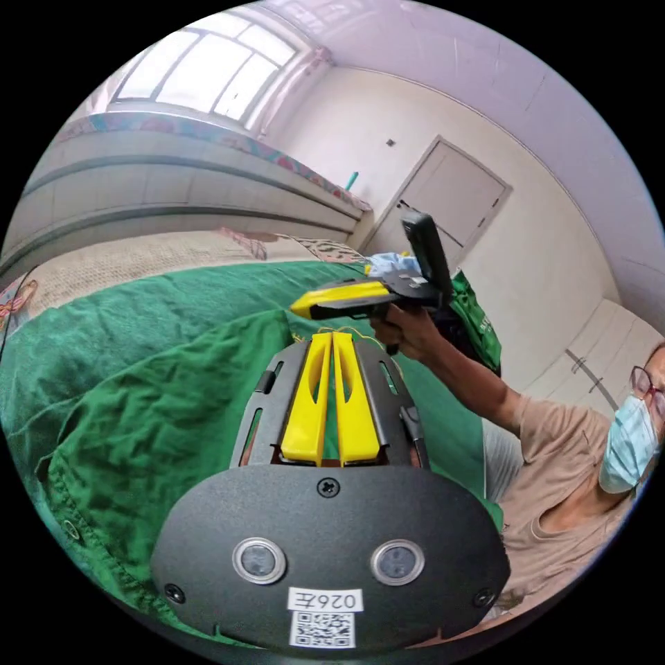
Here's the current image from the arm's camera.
Prompt: Which is closer: the surface at [334, 219], the surface at [370, 247]?
Response: The surface at [334, 219]

Prompt: Please report the distance between the lens and the surface at [337, 192]. (Unit: feet)
Response: Roughly 6 feet

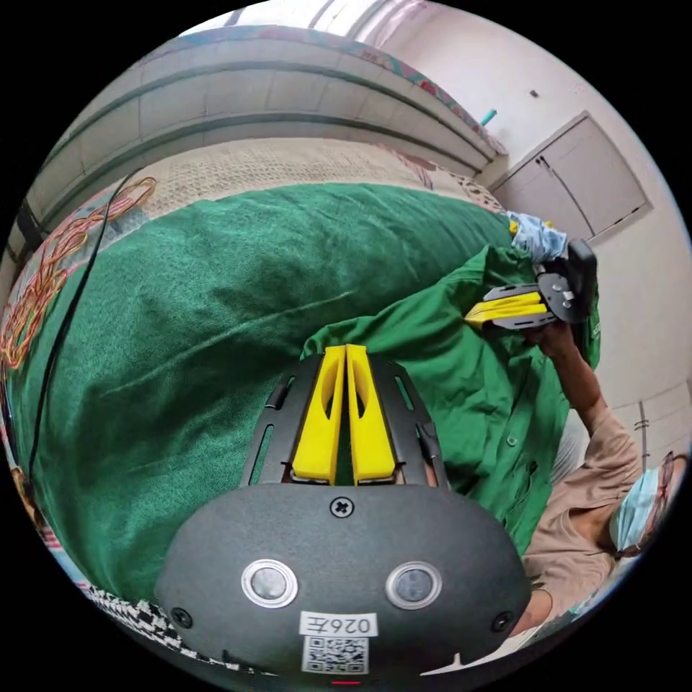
Prompt: Which is closer: the surface at [181, 247], the surface at [510, 243]?
Response: The surface at [181, 247]

Prompt: Please report the distance between the lens and the surface at [480, 258]. (Unit: feet)
Response: Roughly 1 foot

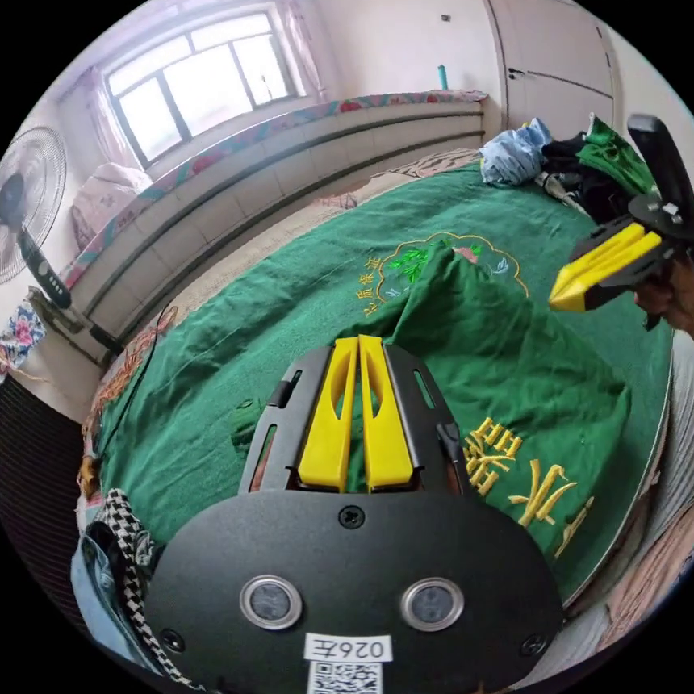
Prompt: Which is closer: the surface at [467, 522], the surface at [342, 159]?
Response: The surface at [467, 522]

Prompt: Please report the distance between the lens and the surface at [211, 285]. (Unit: feet)
Response: Roughly 2 feet

